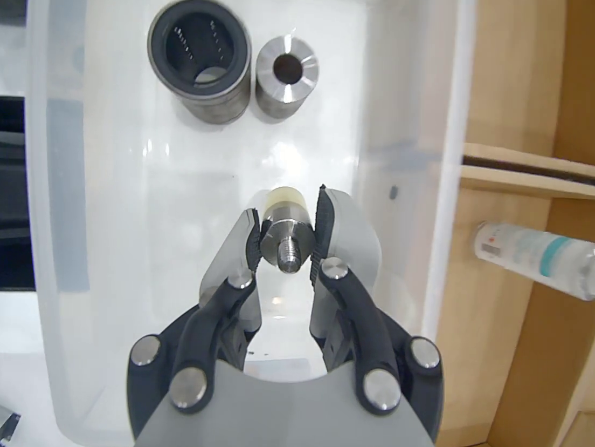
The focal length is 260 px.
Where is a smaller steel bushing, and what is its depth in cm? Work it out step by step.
Position in the image: (285, 78)
Endpoints: (256, 77), (318, 77)
Apparent size = 318 - 256 = 62 px
Actual size ≈ 3.7 cm
Depth = focal length · actual size / apparent size = 260 · 3.7 / 62 = 15.5 cm
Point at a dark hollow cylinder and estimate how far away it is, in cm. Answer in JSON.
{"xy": [198, 71], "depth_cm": 18.7}
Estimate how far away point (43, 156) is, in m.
0.10
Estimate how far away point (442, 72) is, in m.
0.13
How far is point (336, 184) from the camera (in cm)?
22.3
